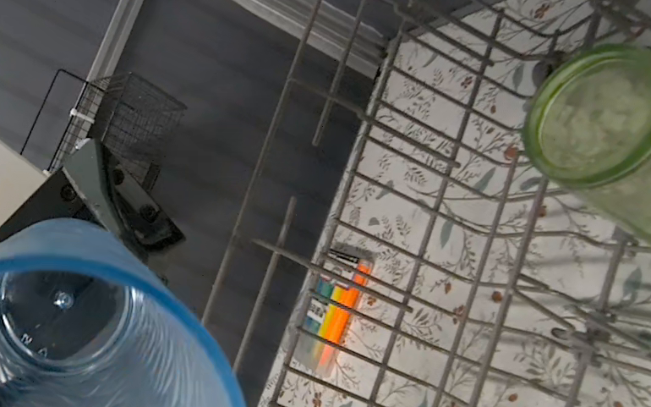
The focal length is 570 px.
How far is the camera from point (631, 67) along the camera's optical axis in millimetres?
289

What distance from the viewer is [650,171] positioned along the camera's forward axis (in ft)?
0.912

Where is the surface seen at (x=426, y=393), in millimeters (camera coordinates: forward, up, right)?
(575, -160, 79)

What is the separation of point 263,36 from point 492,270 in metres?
0.490

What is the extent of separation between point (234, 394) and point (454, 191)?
56.5cm

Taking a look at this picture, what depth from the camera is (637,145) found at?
10.96 inches

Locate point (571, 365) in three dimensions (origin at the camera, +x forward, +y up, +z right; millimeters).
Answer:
(481, -106, 158)

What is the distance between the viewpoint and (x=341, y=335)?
0.705m

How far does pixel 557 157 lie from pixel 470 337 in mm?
291

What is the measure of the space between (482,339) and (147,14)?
1.907ft

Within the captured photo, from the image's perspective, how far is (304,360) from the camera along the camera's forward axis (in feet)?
2.414

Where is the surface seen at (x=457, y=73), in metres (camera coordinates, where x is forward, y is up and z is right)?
(0.737, 0.141, 0.137)

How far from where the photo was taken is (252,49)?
0.882 meters

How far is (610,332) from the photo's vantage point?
468 millimetres

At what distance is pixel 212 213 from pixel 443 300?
1.212 ft

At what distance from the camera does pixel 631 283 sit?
47.4 centimetres

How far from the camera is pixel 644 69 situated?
284 mm

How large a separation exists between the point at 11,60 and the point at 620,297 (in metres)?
0.695
